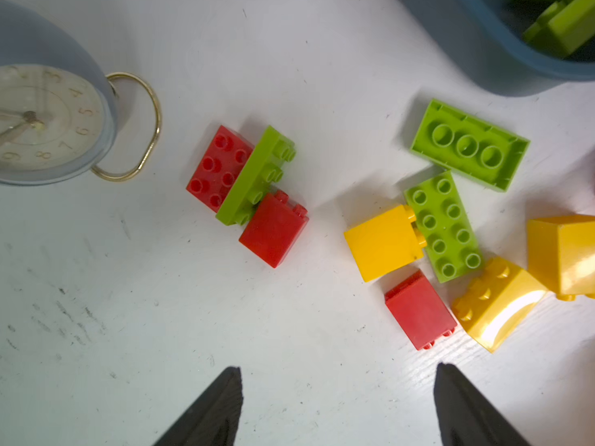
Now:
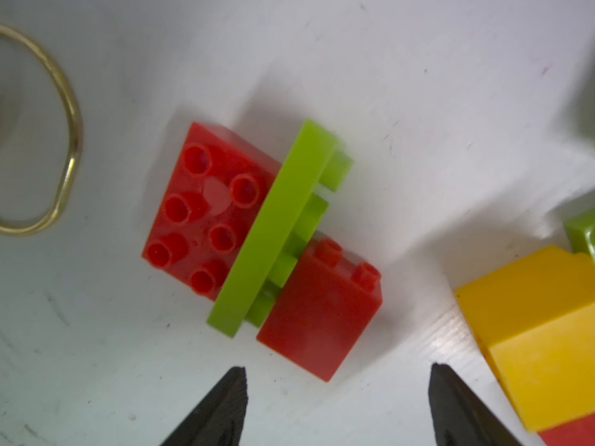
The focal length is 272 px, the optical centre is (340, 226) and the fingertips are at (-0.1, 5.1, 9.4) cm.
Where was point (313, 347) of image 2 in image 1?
[267, 246]
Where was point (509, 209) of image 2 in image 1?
[375, 182]
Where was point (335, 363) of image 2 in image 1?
[279, 256]
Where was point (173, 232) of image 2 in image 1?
[205, 175]
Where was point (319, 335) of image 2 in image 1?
[271, 239]
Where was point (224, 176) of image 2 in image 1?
[232, 150]
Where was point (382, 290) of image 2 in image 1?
[308, 220]
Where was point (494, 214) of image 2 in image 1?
[368, 184]
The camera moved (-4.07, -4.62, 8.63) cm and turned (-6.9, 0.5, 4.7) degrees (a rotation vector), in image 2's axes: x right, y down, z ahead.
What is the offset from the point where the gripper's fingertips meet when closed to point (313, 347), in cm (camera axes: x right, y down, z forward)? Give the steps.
In image 1: (267, 246)
Lens distortion: small
Corrected for the turn = (267, 246) rotated by (6.9, -0.5, -4.7) degrees = (265, 219)
Parallax in y = 219 − 347 = -128 px
Pixels from centre = 219 − 226 = -7 px
Depth = (focal length × move down − pixels from centre × move ahead) ÷ parallax = (272 × (-4.62) − (-7) × 8.63) ÷ (-128) = (-1256.64 − (-60.41)) ÷ (-128) = -1196.23 ÷ (-128) = 9.3 cm
Right of the camera ≈ -0.9 cm
Down from the camera ≈ 3.9 cm
From the fingertips = (right, down, depth) − fingertips = (-0.9, 3.9, 9.3) − (-0.1, 5.1, 9.4) = (-0.8, -1.2, -0.1) cm
Would the fingertips close on that exact spot? maybe
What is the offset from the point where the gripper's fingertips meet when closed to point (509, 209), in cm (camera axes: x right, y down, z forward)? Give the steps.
In image 1: (375, 182)
Lens distortion: small
Corrected for the turn = (375, 182) rotated by (6.9, -0.5, -4.7) degrees = (368, 145)
Parallax in x = 368 − 509 = -141 px
Pixels from centre = 368 − 340 = 28 px
Depth = (focal length × move right − pixels from centre × move ahead) ÷ parallax = (272 × (-4.07) − 28 × 8.63) ÷ (-141) = (-1107.04 − 241.64) ÷ (-141) = -1348.68 ÷ (-141) = 9.6 cm
Right of the camera = (x − centre x) × depth ÷ focal length = (509 − 340) × 9.6 ÷ 272 = 6.0 cm
Down from the camera = (y − centre y) × depth ÷ focal length = (209 − 226) × 9.6 ÷ 272 = -0.6 cm
From the fingertips = (right, down, depth) − fingertips = (6.0, -0.6, 9.6) − (-0.1, 5.1, 9.4) = (6.1, -5.7, 0.2) cm
Would the fingertips close on that exact spot? no
